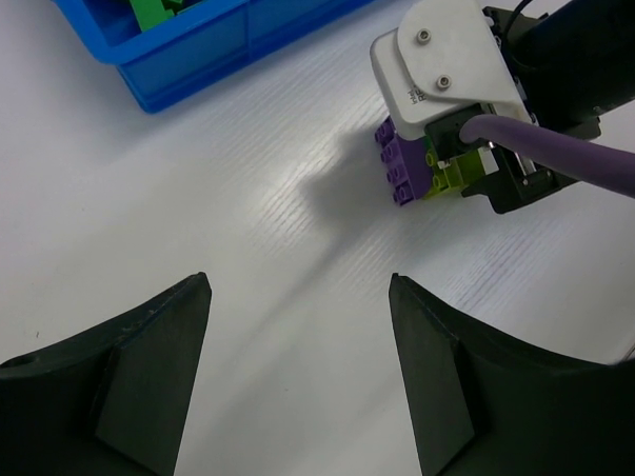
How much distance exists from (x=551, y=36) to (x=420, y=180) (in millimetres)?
117

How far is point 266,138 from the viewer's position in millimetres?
307

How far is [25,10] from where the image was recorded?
291 mm

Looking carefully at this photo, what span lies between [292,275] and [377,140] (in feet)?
0.394

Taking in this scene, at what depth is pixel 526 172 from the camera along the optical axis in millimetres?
200

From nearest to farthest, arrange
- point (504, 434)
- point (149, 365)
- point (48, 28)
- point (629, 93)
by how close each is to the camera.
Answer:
point (504, 434), point (149, 365), point (629, 93), point (48, 28)

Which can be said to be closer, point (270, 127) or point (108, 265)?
point (108, 265)

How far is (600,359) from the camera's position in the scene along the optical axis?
328mm

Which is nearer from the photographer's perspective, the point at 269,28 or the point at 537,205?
the point at 269,28

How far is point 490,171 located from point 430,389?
23.3 cm

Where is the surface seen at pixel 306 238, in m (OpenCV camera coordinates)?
(-0.008, 0.000, 0.304)

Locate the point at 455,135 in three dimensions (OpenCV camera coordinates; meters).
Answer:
(0.054, -0.040, 0.161)

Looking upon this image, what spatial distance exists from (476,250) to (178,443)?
0.265 meters

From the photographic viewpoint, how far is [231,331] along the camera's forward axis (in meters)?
0.291

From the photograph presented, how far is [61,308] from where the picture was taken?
27.7 cm

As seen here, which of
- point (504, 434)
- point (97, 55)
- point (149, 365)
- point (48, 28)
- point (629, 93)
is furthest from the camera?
point (48, 28)

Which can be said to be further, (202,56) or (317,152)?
(317,152)

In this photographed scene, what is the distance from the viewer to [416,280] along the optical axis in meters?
0.313

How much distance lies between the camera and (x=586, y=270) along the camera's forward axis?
0.333m

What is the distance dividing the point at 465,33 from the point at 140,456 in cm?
17.3

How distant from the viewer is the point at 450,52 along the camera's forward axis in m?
0.157

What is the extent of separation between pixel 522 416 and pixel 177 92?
0.965ft

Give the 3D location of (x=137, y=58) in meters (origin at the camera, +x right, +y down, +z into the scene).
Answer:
(-0.097, -0.097, 0.219)
